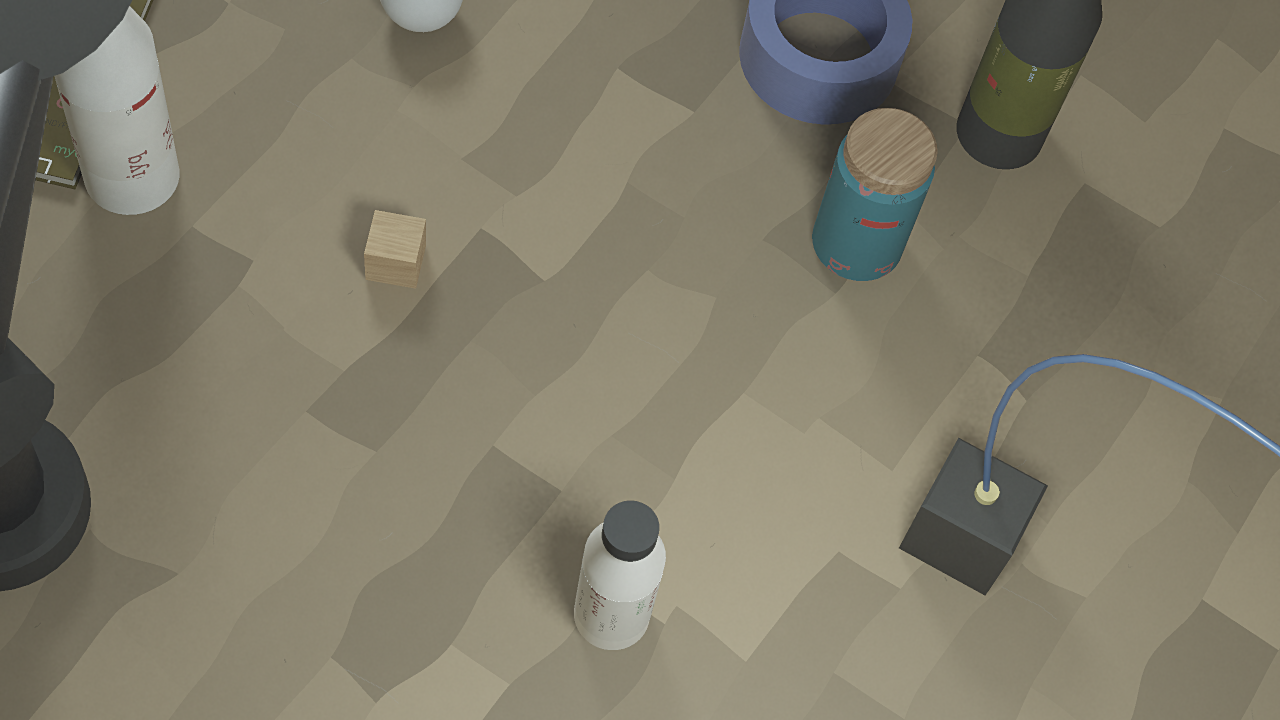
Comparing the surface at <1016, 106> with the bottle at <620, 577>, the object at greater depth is the surface at <1016, 106>.
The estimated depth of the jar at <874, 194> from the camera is 1.23 m.
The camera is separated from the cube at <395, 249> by 1.27 m.
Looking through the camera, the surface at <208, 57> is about 1.36 m away.
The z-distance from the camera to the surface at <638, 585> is 1.11 m.
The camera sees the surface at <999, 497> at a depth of 1.18 m.
